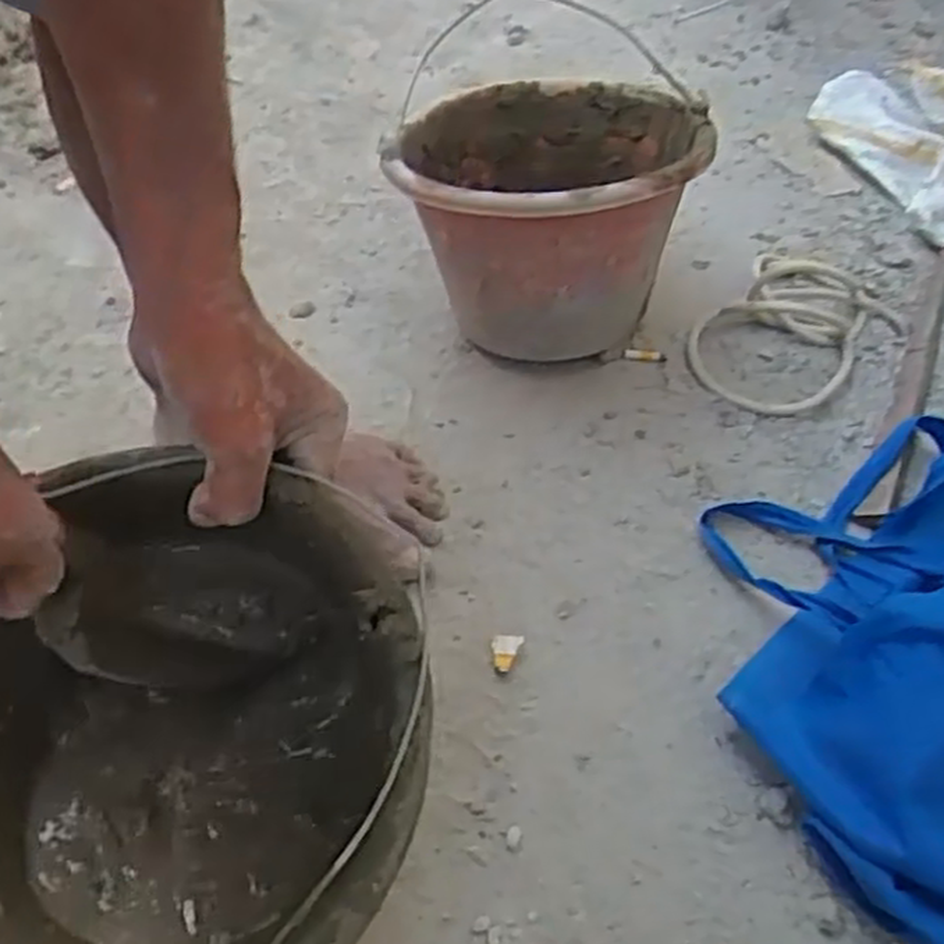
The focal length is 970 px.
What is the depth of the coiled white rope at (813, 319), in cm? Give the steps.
Edges: (852, 275), (732, 404)
Actual size ~ 15.1 cm
Apparent size = sqrt((852 - 732)**2 + (404 - 275)**2) = 176 px
Distance = focal length * actual size / apparent size = 970 * 15.1 / 176 = 83.2 cm
